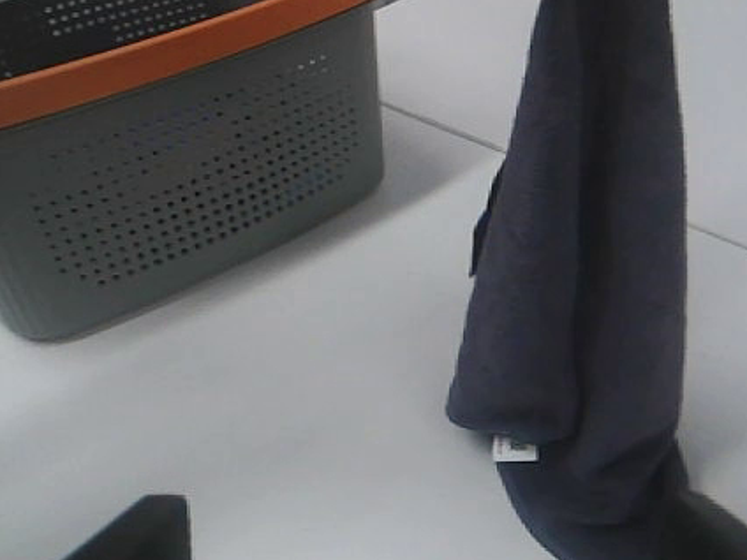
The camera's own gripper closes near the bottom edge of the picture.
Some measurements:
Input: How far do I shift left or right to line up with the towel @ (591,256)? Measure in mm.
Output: Right 76mm
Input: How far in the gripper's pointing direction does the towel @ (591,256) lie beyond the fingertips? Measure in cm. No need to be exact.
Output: Approximately 25cm
